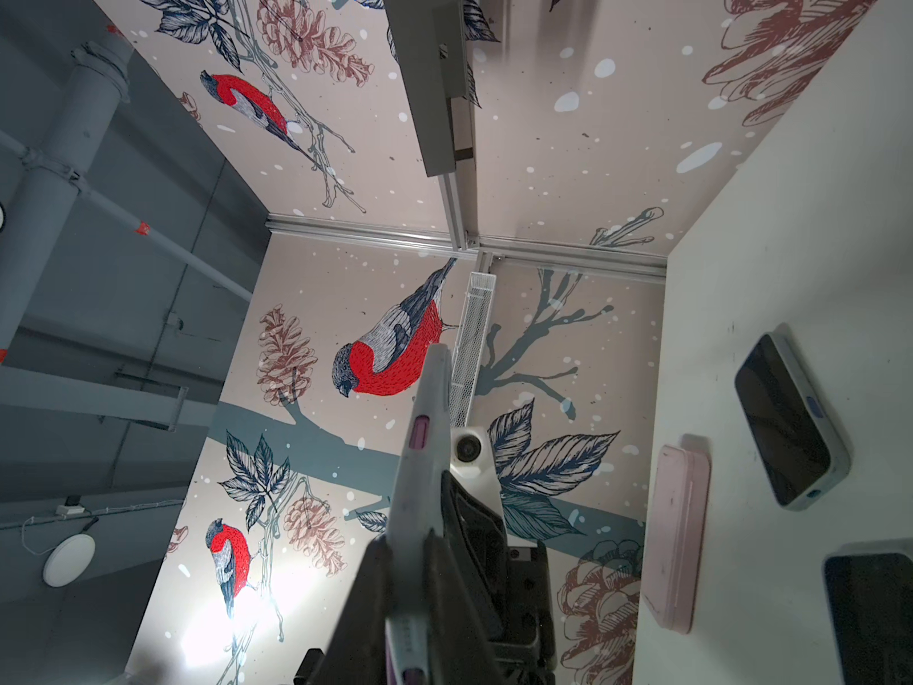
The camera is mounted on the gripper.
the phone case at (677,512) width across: 0.070 m
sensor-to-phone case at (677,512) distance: 0.474 m
